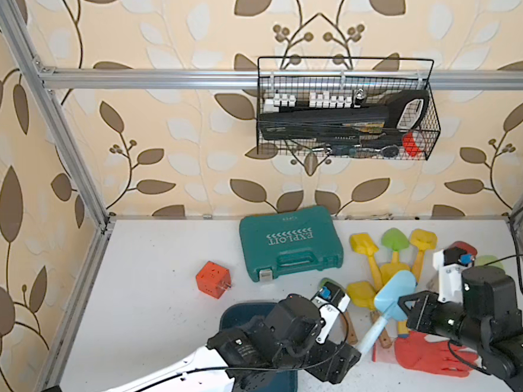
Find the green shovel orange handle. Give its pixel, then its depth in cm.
(393, 239), 117.2 cm
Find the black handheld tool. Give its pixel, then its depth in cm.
(400, 110), 86.9 cm
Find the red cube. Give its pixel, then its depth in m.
(213, 279), 1.035 m
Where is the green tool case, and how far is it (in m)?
(296, 240), 1.114 m
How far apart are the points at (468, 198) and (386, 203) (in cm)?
22.2
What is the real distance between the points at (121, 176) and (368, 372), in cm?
80.0
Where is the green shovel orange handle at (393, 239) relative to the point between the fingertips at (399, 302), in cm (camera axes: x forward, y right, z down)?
37.6, 8.3, -13.4
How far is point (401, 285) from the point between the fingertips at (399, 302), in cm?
3.3
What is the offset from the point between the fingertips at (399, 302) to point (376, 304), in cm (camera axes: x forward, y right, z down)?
1.4, -4.0, 0.6
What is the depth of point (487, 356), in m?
0.574
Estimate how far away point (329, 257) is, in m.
1.082
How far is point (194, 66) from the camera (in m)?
0.932
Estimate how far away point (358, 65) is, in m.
0.927
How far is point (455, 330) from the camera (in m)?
0.663
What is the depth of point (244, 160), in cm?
111.1
